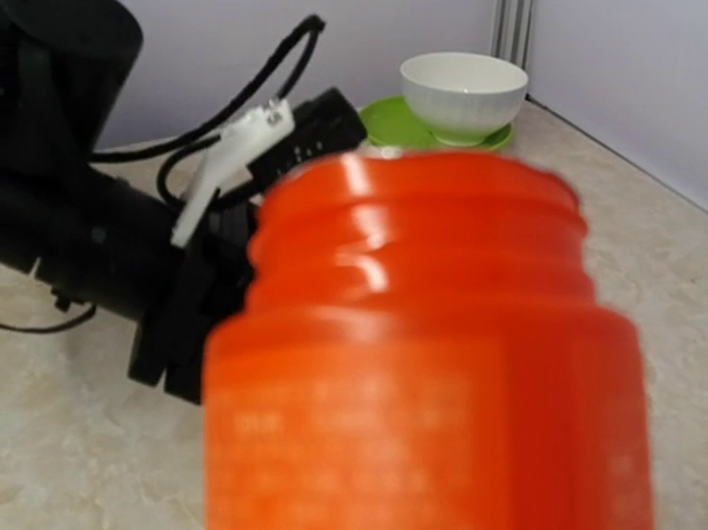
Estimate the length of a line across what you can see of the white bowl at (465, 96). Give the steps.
Physical size ~ 10.8 cm
Edge pixels: (405, 99), (523, 99)
Apparent size = 523 - 405 = 118 px
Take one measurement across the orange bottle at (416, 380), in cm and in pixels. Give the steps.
Physical size ~ 4.6 cm
Edge pixels: (206, 380), (640, 380)
Apparent size = 640 - 206 = 434 px
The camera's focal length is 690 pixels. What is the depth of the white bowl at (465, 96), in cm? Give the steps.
Depth = focal length * physical size / apparent size = 690 * 10.8 / 118 = 63.2 cm
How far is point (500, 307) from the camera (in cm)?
6.0
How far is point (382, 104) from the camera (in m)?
0.695
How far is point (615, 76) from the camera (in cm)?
70.2
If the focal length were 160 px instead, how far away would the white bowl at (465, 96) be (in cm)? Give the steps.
Depth = focal length * physical size / apparent size = 160 * 10.8 / 118 = 14.6 cm
